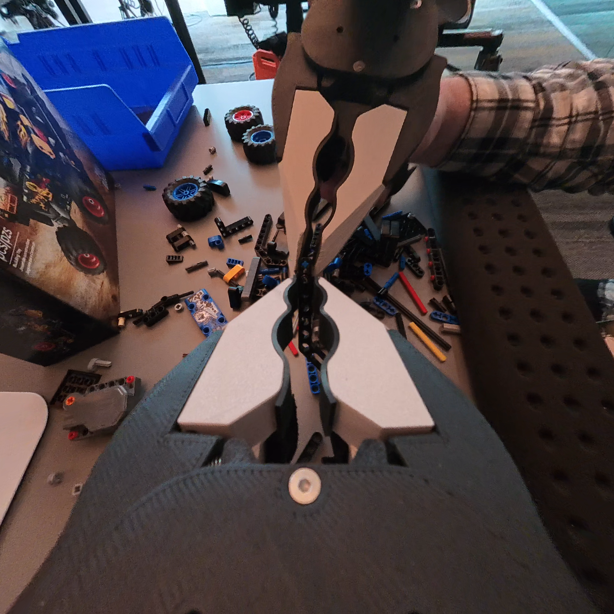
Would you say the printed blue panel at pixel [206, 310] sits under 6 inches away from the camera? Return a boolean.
False
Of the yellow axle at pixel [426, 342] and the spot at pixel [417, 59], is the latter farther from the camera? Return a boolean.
False
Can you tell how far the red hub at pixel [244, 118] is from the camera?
Maybe 14.9 inches.
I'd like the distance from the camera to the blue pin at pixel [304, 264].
I'd say 5.4 inches.
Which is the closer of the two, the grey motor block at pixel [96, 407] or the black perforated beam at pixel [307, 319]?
The black perforated beam is the nearer one.
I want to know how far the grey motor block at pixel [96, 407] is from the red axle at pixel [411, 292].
roughly 10.8 inches
